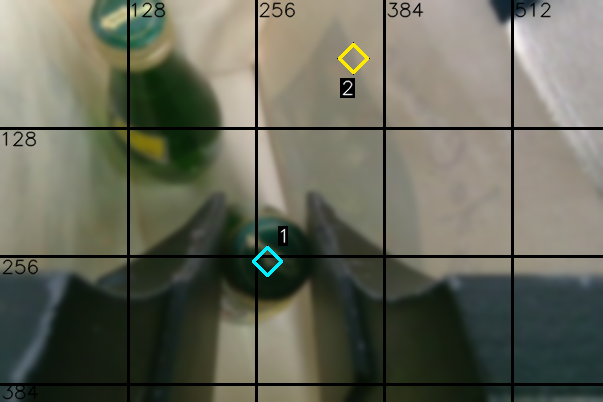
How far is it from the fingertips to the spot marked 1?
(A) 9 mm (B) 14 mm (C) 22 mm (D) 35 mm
D
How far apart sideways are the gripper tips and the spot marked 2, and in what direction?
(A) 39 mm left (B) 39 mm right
B
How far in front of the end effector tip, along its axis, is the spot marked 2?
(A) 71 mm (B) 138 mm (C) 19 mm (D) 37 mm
A
